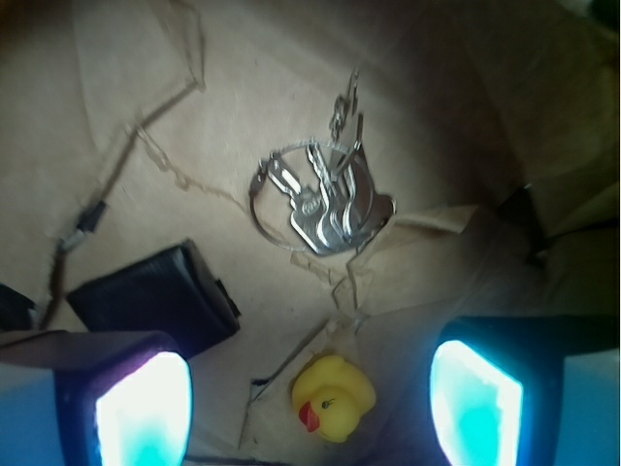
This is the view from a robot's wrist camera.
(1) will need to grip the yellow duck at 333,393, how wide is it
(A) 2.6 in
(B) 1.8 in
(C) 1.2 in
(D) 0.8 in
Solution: C
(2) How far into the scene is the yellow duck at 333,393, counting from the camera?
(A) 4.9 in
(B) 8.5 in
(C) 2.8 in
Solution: A
